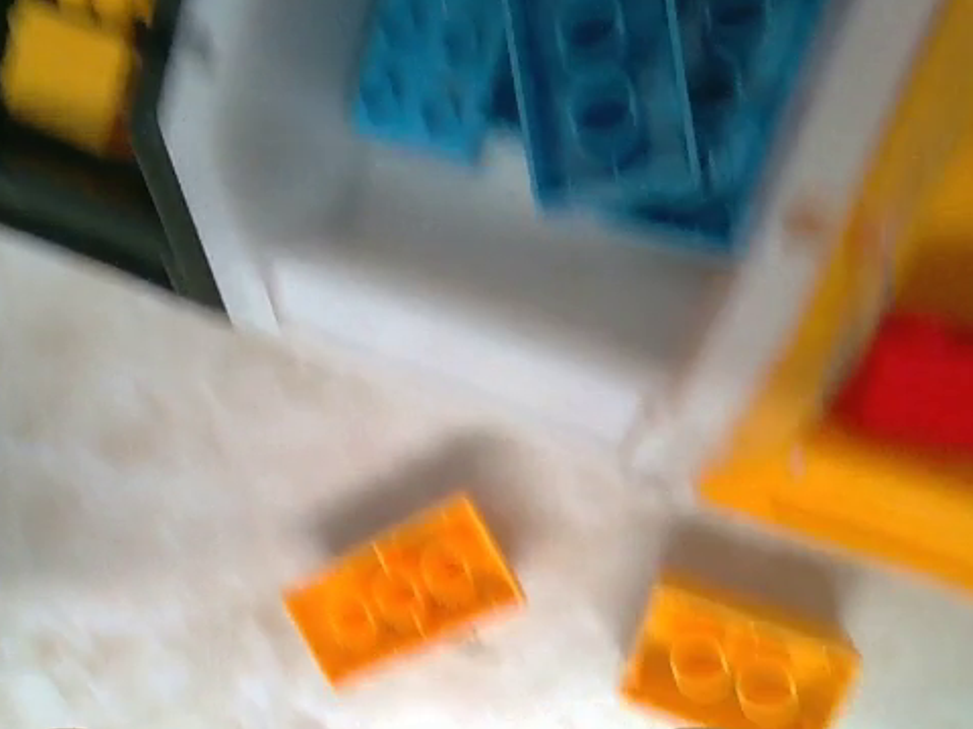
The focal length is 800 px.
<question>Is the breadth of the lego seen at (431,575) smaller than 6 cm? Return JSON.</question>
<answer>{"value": true}</answer>
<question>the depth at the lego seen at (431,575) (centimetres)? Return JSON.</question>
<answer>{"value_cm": 21.7}</answer>
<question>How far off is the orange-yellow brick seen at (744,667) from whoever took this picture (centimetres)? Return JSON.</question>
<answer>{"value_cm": 19.2}</answer>
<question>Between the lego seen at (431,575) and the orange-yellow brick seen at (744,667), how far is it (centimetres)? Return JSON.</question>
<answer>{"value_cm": 8.0}</answer>
